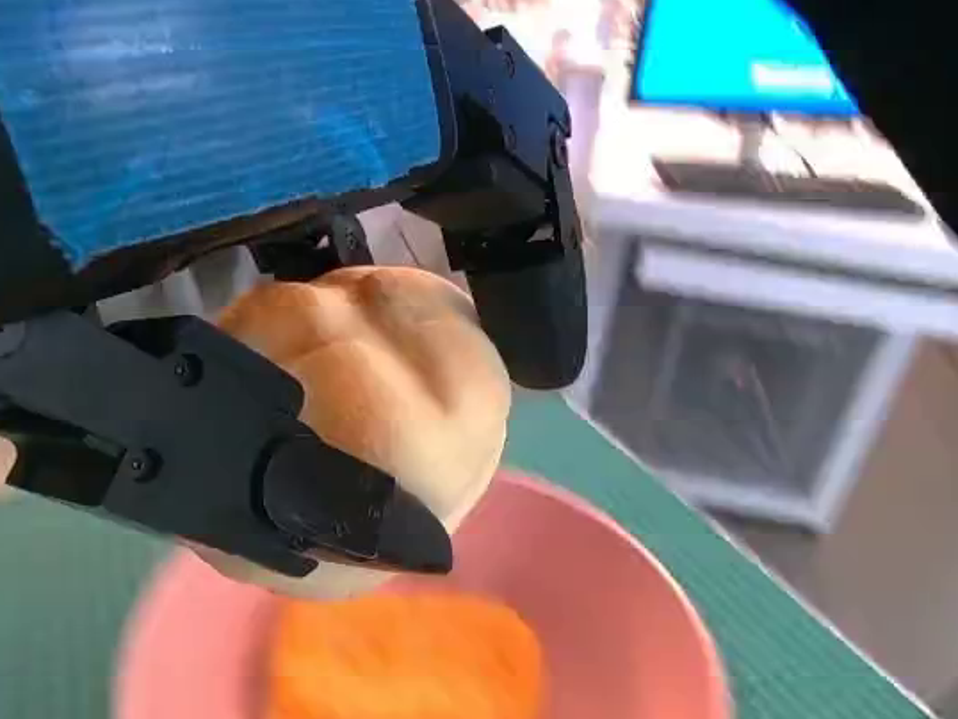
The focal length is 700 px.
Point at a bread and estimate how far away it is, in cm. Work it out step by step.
Pixel: (381, 678)
Edges: (267, 677), (546, 683)
Span in the image = √((546 - 267)² + (683 - 677)²) = 279 px
Real span ≈ 10.7 cm
Distance = focal length · real span / span in the image = 700 · 10.7 / 279 = 26.8 cm
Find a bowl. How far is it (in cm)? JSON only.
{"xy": [640, 710], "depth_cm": 26.3}
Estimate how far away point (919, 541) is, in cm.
148.9
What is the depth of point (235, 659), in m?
0.264
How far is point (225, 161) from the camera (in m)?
0.061
